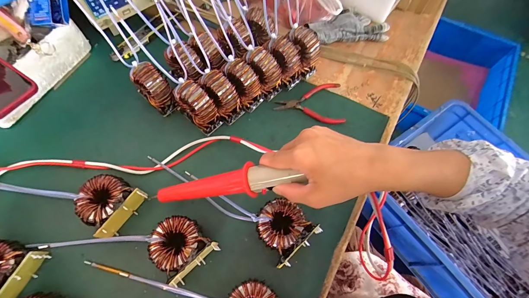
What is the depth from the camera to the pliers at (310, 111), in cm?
47.2
